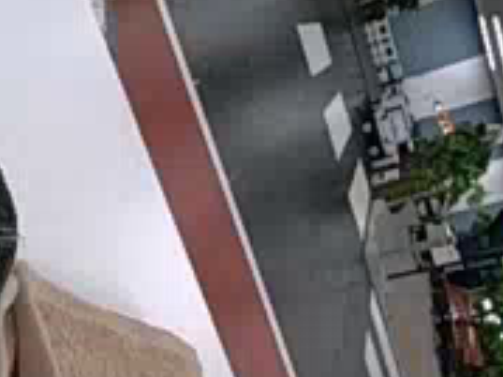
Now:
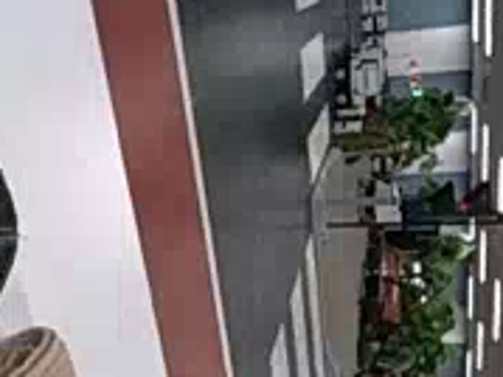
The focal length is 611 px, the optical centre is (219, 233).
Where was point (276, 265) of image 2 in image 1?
[343, 327]
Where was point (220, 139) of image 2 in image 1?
[262, 212]
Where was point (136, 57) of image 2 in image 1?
[167, 149]
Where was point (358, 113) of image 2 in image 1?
[393, 162]
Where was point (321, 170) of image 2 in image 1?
[369, 223]
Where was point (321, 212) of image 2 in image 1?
[378, 265]
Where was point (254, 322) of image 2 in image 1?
out of view
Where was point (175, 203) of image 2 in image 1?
[230, 283]
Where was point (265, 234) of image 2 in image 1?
[326, 298]
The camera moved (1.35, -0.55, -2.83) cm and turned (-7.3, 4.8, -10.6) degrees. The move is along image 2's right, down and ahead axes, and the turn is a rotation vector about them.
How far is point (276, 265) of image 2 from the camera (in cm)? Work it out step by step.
Match in image 1: (343, 327)
Lens distortion: small
With the camera's turn undone = (343, 327) rotated by (7.3, -4.8, 10.6) degrees = (278, 264)
Disparity in x = 278 - 276 = 2 px, too small to triangulate
Depth by eye: about 506.6 cm
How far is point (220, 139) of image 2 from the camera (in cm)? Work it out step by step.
Match in image 1: (262, 212)
Lens distortion: small
With the camera's turn undone = (262, 212) rotated by (7.3, -4.8, 10.6) degrees = (222, 138)
Disparity in x = 222 - 220 = 2 px, too small to triangulate
Depth by eye: about 370.0 cm
